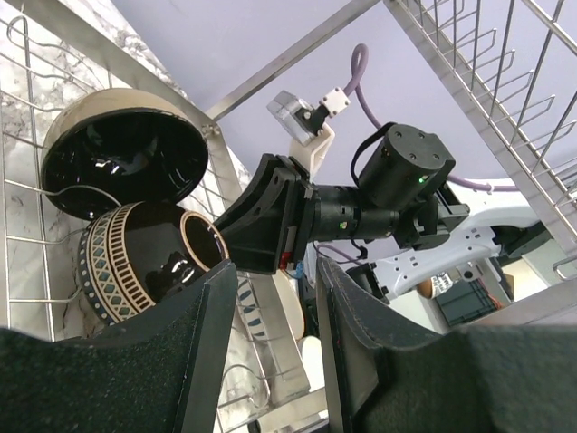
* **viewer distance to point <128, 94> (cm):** 23.1
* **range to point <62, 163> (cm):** 23.3
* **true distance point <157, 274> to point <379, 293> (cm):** 43.8
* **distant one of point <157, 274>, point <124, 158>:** point <124, 158>
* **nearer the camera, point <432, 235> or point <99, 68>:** point <432, 235>
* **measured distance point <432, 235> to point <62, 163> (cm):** 33.3
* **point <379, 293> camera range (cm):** 57.8
